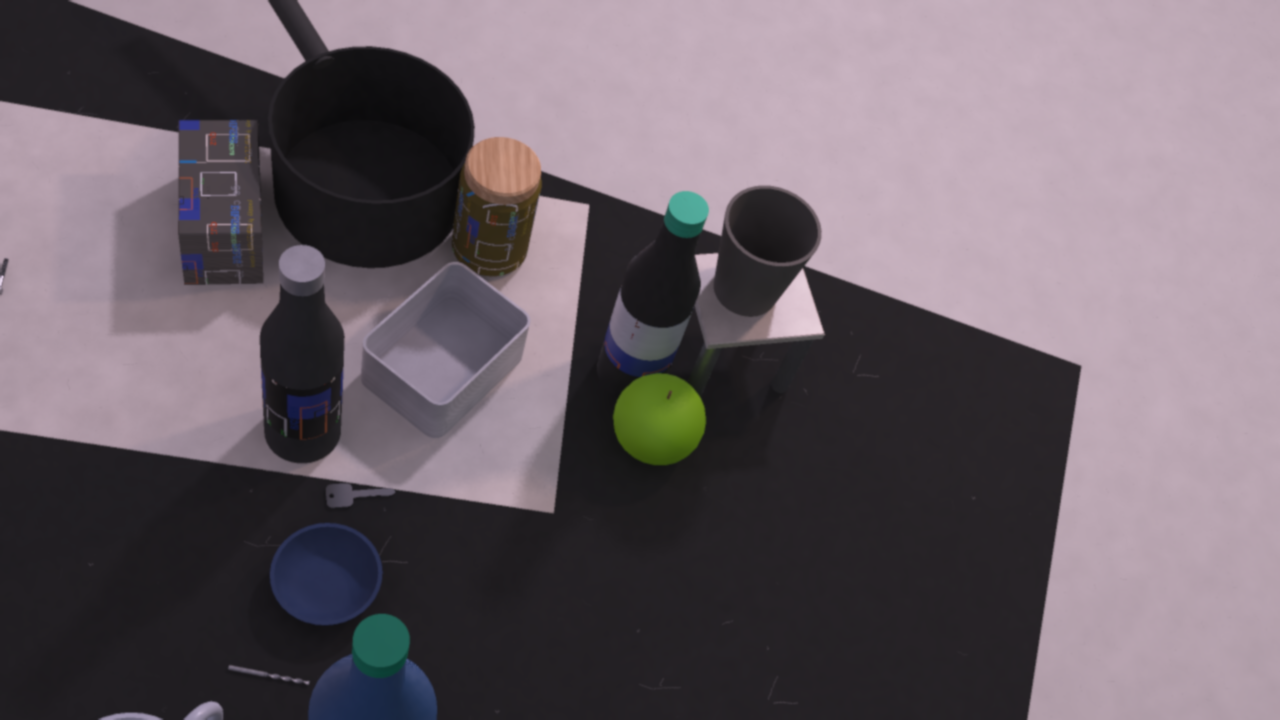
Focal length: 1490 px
### Camera distance of the pot at pixel <365, 149> (cm)?
134.4 cm

### Can you tell how far the key at pixel <348, 495> is from the camera (cm)?
116.5 cm

### Taking depth into account, what's the distance between the bowl at pixel <326, 574> and the pot at pixel <365, 149> (cm)?
41.3 cm

### depth of the bowl at pixel <326, 574>
(Unit: cm)
112.7 cm

### ok so the spot at pixel <272, 67> and the spot at pixel <312, 449>, which one is further away from the camera in this shot
the spot at pixel <272, 67>

### Report the depth value at the spot at pixel <80, 217>. (Unit: cm)
125.5 cm

### Which is farther away in this picture, the spot at pixel <281, 405> or the spot at pixel <887, 302>?
the spot at pixel <887, 302>

### depth from camera for the spot at pixel <295, 180>
(Unit: cm)
121.1 cm

